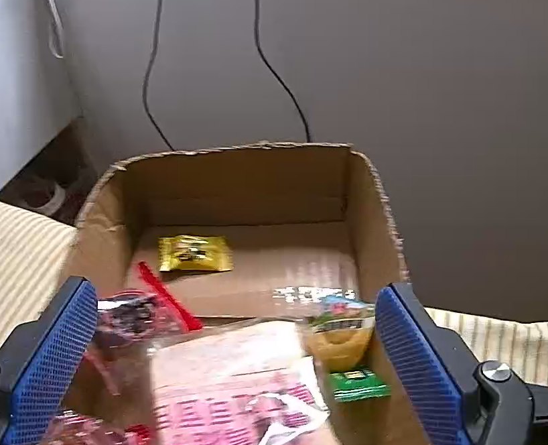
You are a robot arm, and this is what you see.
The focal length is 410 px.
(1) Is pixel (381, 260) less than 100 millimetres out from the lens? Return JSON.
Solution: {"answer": false}
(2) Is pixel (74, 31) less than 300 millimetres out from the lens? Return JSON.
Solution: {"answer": false}
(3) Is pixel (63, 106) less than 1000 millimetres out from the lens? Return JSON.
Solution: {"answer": true}
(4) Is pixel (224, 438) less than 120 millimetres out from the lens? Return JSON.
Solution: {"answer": false}
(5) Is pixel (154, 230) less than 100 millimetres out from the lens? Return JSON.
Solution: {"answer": false}
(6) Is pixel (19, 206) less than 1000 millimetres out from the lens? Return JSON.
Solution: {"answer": true}
